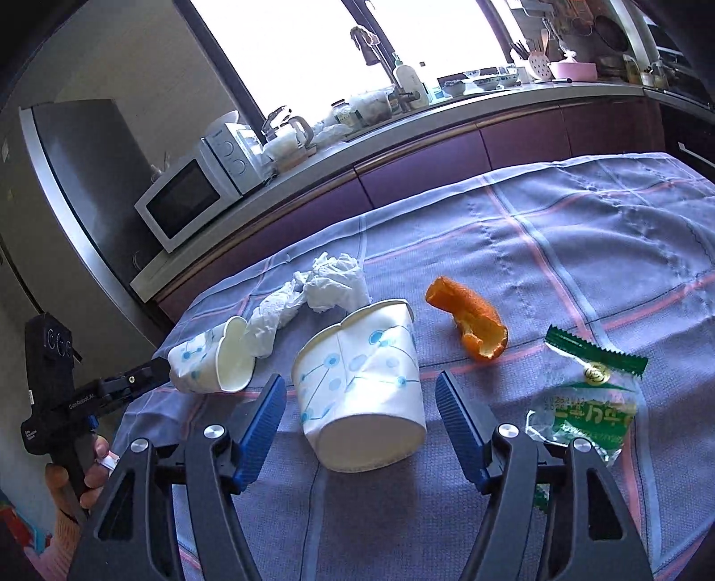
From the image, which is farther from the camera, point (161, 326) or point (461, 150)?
point (161, 326)

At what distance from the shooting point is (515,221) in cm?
21.4

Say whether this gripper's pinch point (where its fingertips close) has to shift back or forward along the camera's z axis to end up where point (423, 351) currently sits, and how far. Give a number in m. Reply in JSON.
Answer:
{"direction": "forward", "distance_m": 0.042}

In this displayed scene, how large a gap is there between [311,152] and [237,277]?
64.2 cm

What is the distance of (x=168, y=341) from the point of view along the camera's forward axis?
1.313 ft

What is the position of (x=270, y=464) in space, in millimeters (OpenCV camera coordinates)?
(-59, 102, 154)

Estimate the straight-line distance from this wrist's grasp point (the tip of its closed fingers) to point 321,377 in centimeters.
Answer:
2.1

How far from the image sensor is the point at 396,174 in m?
0.578

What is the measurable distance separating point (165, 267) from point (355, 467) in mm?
826

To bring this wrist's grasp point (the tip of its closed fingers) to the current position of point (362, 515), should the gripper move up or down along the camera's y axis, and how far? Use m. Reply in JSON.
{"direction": "down", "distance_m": 0.066}

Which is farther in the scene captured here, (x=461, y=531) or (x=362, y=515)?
(x=362, y=515)

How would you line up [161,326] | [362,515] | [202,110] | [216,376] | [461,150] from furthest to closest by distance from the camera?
[202,110] > [161,326] > [461,150] > [216,376] > [362,515]

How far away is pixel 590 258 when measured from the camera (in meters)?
0.146

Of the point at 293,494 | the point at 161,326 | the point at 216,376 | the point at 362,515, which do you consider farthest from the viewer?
the point at 161,326

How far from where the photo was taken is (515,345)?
14.0cm

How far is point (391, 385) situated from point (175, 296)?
81.1 cm

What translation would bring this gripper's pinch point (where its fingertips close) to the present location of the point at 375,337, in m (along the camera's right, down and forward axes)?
(0.007, -0.023, 0.010)

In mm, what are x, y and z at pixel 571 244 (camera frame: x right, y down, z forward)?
(165, -51, 162)

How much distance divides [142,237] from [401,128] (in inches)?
36.21

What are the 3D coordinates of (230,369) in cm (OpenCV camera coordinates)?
(-10.9, 5.0, 21.1)

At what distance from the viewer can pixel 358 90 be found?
0.852 m

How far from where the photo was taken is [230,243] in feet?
2.067

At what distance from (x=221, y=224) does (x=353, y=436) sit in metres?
0.661

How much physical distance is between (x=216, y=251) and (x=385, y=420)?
0.687 meters

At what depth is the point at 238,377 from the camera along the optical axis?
216 mm

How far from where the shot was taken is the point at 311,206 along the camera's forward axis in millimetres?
605
